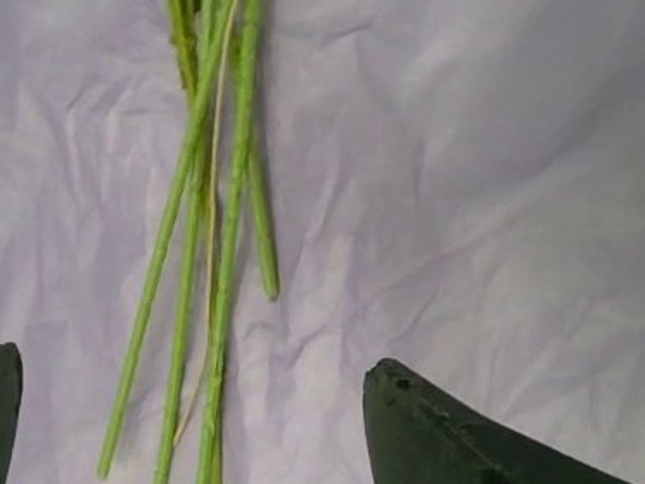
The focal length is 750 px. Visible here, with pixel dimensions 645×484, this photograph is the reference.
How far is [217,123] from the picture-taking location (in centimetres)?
26.4

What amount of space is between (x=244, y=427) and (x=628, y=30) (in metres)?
0.184

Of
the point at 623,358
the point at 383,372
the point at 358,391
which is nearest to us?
the point at 383,372

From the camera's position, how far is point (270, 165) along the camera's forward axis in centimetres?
26.1

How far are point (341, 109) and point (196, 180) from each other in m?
0.063

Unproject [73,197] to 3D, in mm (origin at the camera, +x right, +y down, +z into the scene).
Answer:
(-111, -20, 323)

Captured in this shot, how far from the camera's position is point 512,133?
20.6 cm

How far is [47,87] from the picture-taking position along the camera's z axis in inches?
12.29

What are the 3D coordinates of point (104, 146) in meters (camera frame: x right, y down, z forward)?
(-0.091, -0.040, 0.304)

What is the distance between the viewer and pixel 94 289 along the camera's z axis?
32.5 cm

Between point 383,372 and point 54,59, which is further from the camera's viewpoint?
point 54,59

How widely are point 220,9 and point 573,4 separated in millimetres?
109

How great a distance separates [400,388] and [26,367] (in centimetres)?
29.0

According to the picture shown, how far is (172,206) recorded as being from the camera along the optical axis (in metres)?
0.271

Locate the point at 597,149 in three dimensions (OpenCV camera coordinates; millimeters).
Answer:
(64, -22, 192)

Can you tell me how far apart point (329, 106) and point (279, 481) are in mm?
139

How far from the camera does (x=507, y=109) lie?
20.7 cm

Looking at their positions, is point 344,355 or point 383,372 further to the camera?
point 344,355

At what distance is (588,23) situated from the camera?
0.193 meters

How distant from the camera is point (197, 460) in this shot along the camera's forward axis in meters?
0.295

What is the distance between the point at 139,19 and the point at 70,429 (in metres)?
0.194

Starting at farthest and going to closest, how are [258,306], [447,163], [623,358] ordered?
1. [258,306]
2. [447,163]
3. [623,358]
